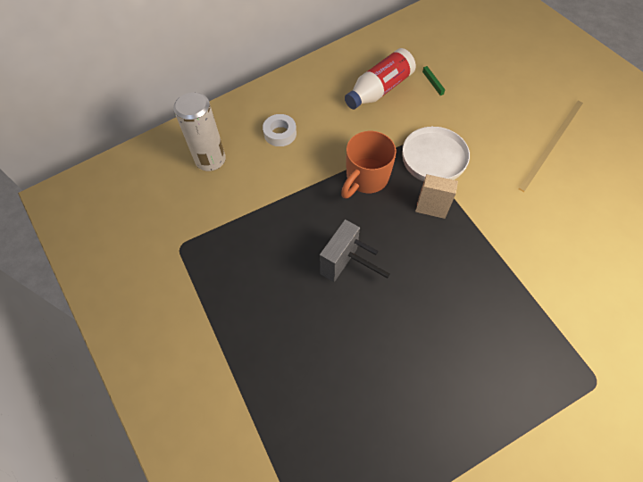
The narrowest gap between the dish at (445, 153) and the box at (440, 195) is 3.6 centimeters.
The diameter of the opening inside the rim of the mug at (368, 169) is 7.4 centimeters.
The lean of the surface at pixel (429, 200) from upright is 0 deg.
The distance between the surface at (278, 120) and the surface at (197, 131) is 17.1 centimeters.
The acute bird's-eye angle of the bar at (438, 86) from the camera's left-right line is 67 deg.
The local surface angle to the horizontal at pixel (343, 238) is 0 deg.
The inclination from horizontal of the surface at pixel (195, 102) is 0 deg.
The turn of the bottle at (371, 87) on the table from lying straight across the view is 44 deg.
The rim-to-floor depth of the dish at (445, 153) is 1.3 centimeters.
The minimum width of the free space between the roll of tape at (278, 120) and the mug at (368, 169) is 11.2 centimeters.
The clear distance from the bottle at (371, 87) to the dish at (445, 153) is 9.4 centimeters.
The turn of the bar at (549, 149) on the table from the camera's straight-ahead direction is 38 deg.
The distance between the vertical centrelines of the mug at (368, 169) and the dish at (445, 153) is 12.1 centimeters.
